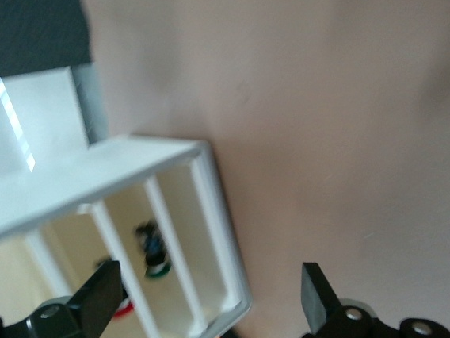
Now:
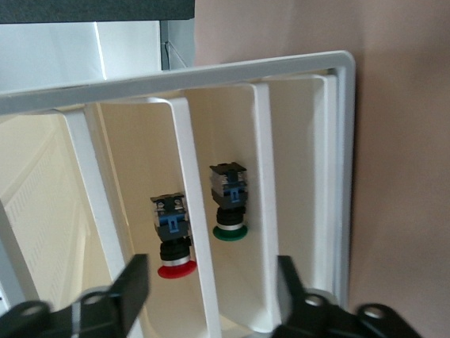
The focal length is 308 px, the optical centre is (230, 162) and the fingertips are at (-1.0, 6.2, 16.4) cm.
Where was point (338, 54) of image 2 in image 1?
[196, 145]
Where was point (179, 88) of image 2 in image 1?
[97, 196]
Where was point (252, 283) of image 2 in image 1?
[183, 303]
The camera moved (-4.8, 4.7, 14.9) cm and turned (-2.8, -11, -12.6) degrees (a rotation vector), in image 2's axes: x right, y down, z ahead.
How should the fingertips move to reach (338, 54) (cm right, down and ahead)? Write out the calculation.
Same point in image 1: (196, 145)
Lens distortion: small
Without the rotation = (196, 145) rotated by (2.8, 11, 12.6) degrees = (261, 129)
Parallax in x = 261 - 338 = -77 px
Pixels from centre = 261 - 230 = 31 px
Depth = (focal length * move right - pixels from centre * move ahead) / parallax = (308 * (-4.8) - 31 * 14.9) / (-77) = (-1478.4 - 461.9) / (-77) = -1940.3 / (-77) = 25.2 cm
Right of the camera = (x - centre x) * depth / focal length = (338 - 230) * 25.2 / 308 = 8.8 cm
Down from the camera = (y - centre y) * depth / focal length = (54 - 162) * 25.2 / 308 = -8.8 cm
From the fingertips = (right, down, depth) - fingertips = (8.8, -8.8, 25.2) - (-1.0, 6.2, 16.4) = (9.8, -15.0, 8.8) cm
Would the fingertips close on that exact spot? no
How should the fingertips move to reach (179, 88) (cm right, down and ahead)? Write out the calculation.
Same point in image 1: (97, 196)
Lens distortion: small
Without the rotation = (97, 196) rotated by (2.8, 11, 12.6) degrees = (160, 158)
Parallax in y = 158 - 88 = 70 px
Pixels from centre = 158 - 162 = -4 px
Depth = (focal length * move down - pixels from centre * move ahead) / parallax = (308 * 4.7 - (-4) * 14.9) / 70 = (1447.6 - (-59.6)) / 70 = 1507.2 / 70 = 21.5 cm
Right of the camera = (x - centre x) * depth / focal length = (179 - 230) * 21.5 / 308 = -3.6 cm
Down from the camera = (y - centre y) * depth / focal length = (88 - 162) * 21.5 / 308 = -5.2 cm
From the fingertips = (right, down, depth) - fingertips = (-3.6, -5.2, 21.5) - (-1.0, 6.2, 16.4) = (-2.6, -11.4, 5.1) cm
Would the fingertips close on that exact spot? no
